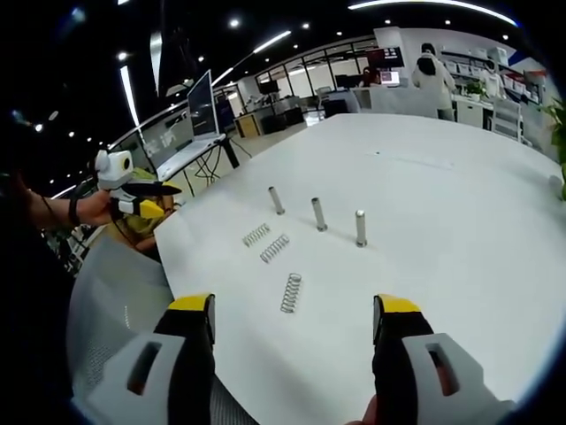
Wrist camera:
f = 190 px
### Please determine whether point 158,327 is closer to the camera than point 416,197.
yes

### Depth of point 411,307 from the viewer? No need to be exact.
4 inches

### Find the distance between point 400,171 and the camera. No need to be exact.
15 inches

